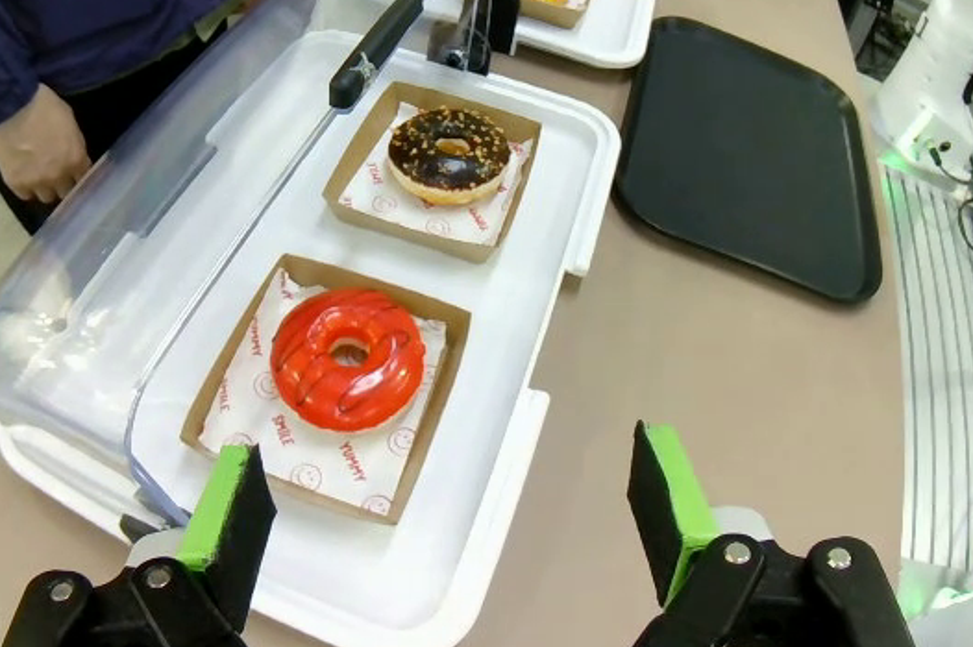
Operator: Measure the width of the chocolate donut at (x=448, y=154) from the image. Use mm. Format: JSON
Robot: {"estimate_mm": 92}
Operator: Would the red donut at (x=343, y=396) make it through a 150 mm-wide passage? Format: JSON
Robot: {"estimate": true}
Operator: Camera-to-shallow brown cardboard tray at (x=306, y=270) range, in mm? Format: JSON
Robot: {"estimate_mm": 432}
